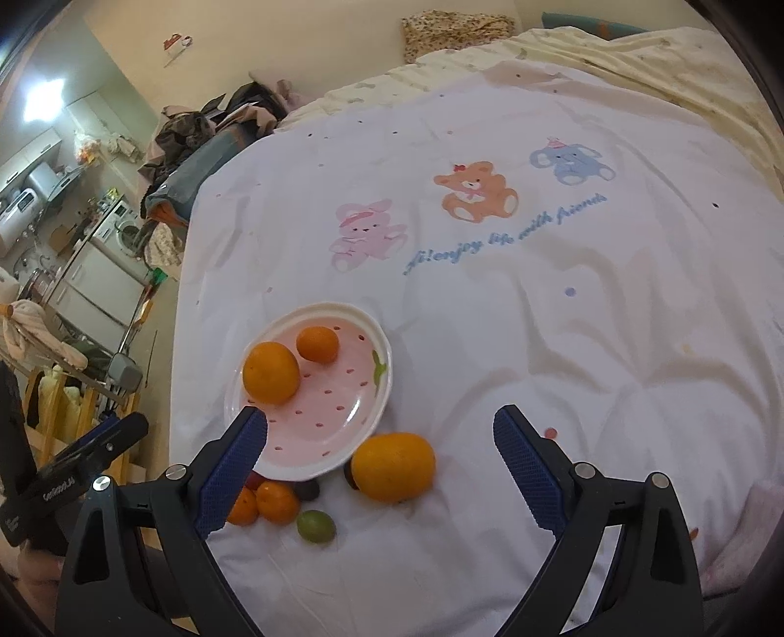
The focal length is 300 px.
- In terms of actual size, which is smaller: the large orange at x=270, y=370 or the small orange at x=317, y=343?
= small orange
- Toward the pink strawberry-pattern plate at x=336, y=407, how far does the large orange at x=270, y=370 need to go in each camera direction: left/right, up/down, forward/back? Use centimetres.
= right 6.4; down 3.7; forward 0.8
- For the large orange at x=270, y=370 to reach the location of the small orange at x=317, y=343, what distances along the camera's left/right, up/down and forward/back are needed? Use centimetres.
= right 4.4; up 2.6; forward 2.0
